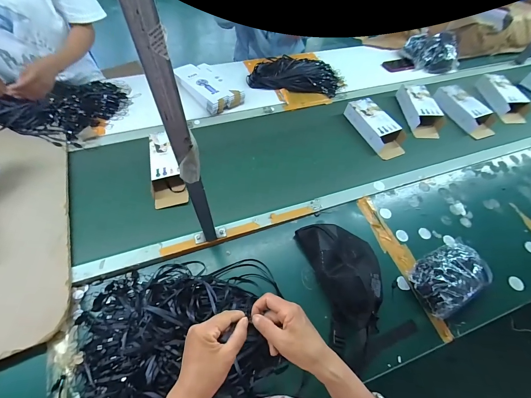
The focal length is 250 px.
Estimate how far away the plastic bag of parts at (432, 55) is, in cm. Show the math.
Edge pixels: (399, 51), (458, 51)
Real size ≈ 27.4 cm
Size in the image = 458 − 399 = 59 px
Distance from the camera = focal length × real size ÷ size in the image = 250 × 27.4 ÷ 59 = 116.1 cm
